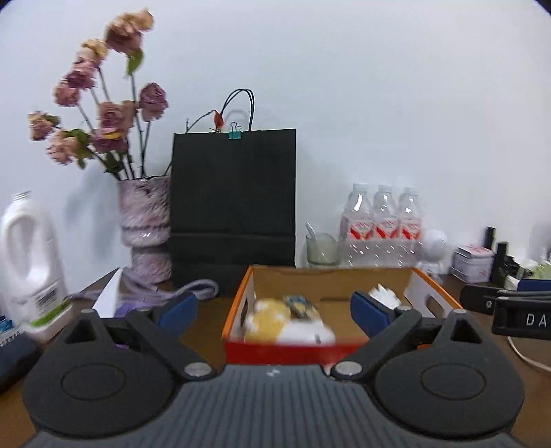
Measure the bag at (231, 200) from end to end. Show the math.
Physical size ≈ 30.8 cm
Edges: (231, 295), (232, 139)
Size in the image = sqrt((232 - 231)^2 + (295 - 139)^2) = 156 px
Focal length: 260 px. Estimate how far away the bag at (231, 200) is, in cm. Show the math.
Distance from the camera = focal length * physical size / size in the image = 260 * 30.8 / 156 = 51.3 cm
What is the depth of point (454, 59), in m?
0.457
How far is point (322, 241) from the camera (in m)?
0.578
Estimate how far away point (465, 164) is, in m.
0.524
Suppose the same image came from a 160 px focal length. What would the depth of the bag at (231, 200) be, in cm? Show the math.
Distance from the camera = focal length * physical size / size in the image = 160 * 30.8 / 156 = 31.6 cm
